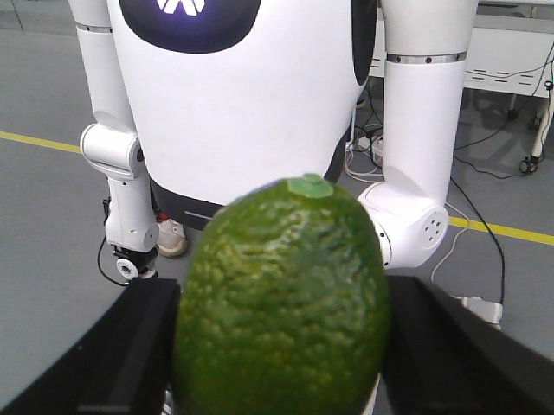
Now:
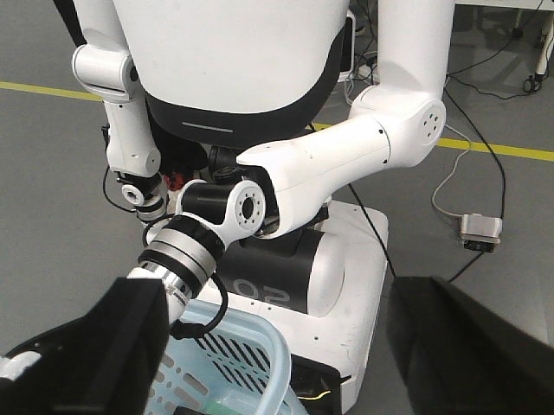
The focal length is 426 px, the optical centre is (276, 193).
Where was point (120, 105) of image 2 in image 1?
[124, 183]
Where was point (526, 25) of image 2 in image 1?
[522, 108]
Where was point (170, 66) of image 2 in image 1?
[178, 159]
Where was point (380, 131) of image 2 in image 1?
[381, 235]
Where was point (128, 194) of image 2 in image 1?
[122, 268]
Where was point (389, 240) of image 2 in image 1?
hidden
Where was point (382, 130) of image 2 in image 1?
[383, 233]
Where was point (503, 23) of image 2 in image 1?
[498, 104]
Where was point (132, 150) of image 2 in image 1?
[132, 226]
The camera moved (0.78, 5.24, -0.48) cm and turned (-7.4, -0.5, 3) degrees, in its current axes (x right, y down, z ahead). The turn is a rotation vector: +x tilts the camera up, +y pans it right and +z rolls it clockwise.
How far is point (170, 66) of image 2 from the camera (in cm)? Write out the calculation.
In image 1: (178, 159)
Lens distortion: small
Without the rotation = (178, 159) rotated by (7.4, 0.5, -3) degrees = (177, 108)
Parallax in y = 108 − 66 = 42 px
Pixels from centre = 108 − 193 = -85 px
Depth = (focal length × move down − pixels from centre × move ahead) / parallax = (426 × 5.24 − (-85) × (-0.48)) / 42 = (2232.24 − 40.8) / 42 = 2191.44 / 42 = 52.2 cm
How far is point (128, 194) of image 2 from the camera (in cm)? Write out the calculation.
In image 1: (122, 268)
Lens distortion: small
Without the rotation = (122, 268) rotated by (7.4, 0.5, -3) degrees = (131, 220)
Parallax in y = 220 − 194 = 26 px
Pixels from centre = 220 − 193 = 27 px
Depth = (focal length × move down − pixels from centre × move ahead) / parallax = (426 × 5.24 − 27 × (-0.48)) / 26 = (2232.24 − (-12.96)) / 26 = 2245.2 / 26 = 86.4 cm
